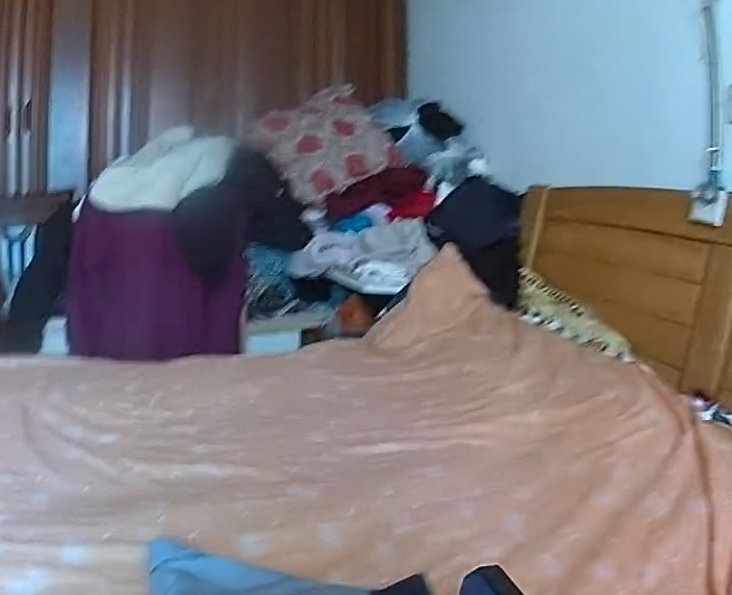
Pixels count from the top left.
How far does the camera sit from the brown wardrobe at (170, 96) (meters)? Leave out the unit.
2.12

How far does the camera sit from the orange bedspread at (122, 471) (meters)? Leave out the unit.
0.77

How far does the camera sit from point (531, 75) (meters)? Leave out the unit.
1.81

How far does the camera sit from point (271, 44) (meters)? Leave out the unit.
2.26

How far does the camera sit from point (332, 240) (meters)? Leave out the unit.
1.86

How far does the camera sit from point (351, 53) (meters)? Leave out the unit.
2.41

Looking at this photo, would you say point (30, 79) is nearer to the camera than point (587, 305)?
Nope

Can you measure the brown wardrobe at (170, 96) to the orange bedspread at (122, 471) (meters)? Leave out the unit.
1.76

